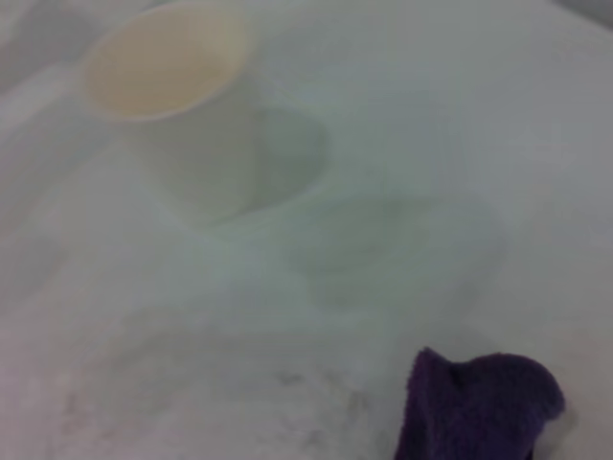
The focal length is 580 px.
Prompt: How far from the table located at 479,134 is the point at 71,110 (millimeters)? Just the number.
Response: 248

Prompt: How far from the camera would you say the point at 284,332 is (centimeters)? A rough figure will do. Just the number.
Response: 26

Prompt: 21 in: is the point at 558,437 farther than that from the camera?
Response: no

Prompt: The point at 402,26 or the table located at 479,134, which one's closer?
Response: table located at 479,134

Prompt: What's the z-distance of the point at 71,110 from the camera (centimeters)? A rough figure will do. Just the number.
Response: 37

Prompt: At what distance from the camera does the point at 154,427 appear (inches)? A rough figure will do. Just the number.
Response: 10

